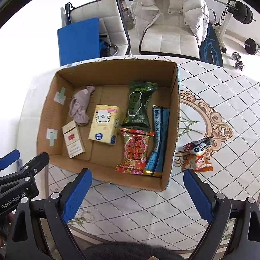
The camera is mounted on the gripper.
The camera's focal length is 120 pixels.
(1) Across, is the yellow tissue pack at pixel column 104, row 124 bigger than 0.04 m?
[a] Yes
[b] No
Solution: [a] Yes
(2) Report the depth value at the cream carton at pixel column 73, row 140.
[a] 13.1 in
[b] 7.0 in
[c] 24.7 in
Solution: [a] 13.1 in
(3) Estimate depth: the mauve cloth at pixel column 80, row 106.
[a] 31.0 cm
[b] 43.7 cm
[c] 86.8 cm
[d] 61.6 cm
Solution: [a] 31.0 cm
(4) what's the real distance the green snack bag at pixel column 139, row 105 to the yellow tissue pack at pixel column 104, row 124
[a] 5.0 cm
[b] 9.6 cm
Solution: [b] 9.6 cm
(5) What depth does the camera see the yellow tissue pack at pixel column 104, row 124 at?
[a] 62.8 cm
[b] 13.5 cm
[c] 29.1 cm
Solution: [c] 29.1 cm
